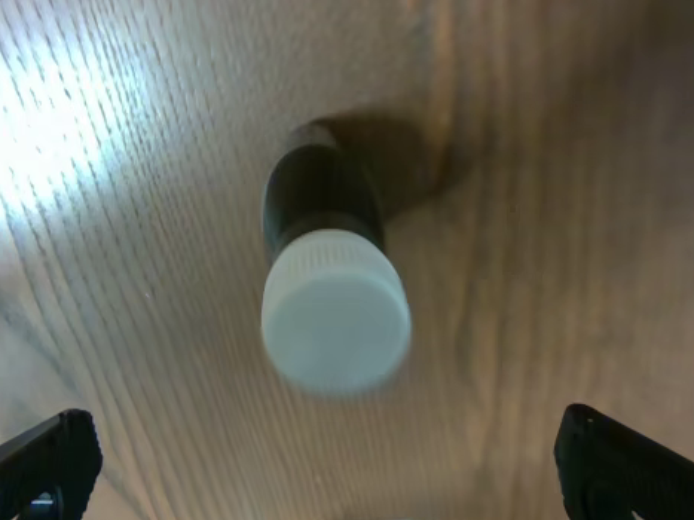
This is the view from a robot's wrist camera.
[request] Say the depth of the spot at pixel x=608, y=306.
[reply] 22.9 cm.
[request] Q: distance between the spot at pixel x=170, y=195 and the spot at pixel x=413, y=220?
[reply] 10.1 cm.
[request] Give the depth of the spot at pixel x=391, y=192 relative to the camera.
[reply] 20.0 cm.
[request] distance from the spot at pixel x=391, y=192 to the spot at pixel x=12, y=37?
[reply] 15.2 cm.
